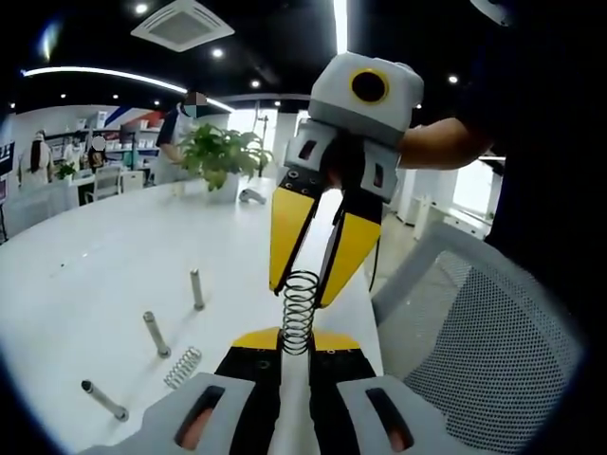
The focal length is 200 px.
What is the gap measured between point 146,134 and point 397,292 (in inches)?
204.27

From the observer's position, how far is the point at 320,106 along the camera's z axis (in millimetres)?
125

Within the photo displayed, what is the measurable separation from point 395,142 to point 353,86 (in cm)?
5.5

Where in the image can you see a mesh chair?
[493, 352]

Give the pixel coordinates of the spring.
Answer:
(299, 314)

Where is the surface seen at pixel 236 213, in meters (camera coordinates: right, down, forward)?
(-0.213, -0.073, 0.642)

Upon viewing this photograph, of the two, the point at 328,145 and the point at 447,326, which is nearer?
the point at 328,145

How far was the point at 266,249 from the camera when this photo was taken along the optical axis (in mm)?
422

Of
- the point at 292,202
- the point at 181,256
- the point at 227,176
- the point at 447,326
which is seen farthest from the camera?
the point at 227,176

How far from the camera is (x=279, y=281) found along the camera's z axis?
0.082m

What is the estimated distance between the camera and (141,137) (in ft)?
9.826

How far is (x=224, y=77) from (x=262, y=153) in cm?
422.8

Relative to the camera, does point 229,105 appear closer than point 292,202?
No

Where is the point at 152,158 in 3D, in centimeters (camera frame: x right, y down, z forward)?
(-343.5, -178.4, 345.3)

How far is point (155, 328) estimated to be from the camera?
0.132m

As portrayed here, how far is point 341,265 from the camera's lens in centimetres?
8.6

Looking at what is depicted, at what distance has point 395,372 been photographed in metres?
0.186

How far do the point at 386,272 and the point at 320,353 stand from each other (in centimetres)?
232.2

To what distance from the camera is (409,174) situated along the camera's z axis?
14.194 feet
